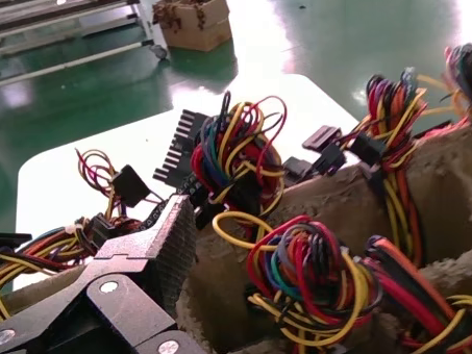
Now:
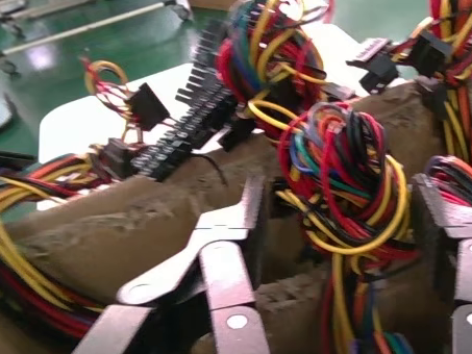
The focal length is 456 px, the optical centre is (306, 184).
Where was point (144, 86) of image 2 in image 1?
[126, 168]
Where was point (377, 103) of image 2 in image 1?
[329, 184]
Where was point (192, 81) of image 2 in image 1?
[168, 162]
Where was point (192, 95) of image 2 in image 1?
[168, 174]
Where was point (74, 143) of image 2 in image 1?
[51, 191]
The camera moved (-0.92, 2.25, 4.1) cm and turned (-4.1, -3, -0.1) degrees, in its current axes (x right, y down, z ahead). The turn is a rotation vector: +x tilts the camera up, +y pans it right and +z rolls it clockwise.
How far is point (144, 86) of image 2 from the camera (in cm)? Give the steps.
Same point in image 1: (126, 168)
Lens distortion: small
Without the rotation = (126, 168) rotated by (4.1, 3, 0.1) degrees = (152, 136)
Shift in y = 136 - 86 = 50 px
Pixels from centre = 136 - 184 = -48 px
Depth = (focal length · move down - pixels from centre · move ahead) / shift = (456 · 2.25 - (-48) · 4.1) / 50 = (1026 - (-196.8)) / 50 = 1222.8 / 50 = 24.5 cm
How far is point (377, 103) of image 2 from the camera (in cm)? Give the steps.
Same point in image 1: (329, 184)
Lens distortion: small
Without the rotation = (329, 184) rotated by (4.1, 3, 0.1) degrees = (353, 151)
Shift in y = 151 - 103 = 48 px
Pixels from centre = 151 - 184 = -33 px
Depth = (focal length · move down - pixels from centre · move ahead) / shift = (456 · 2.25 - (-33) · 4.1) / 48 = (1026 - (-135.3)) / 48 = 1161.3 / 48 = 24.2 cm
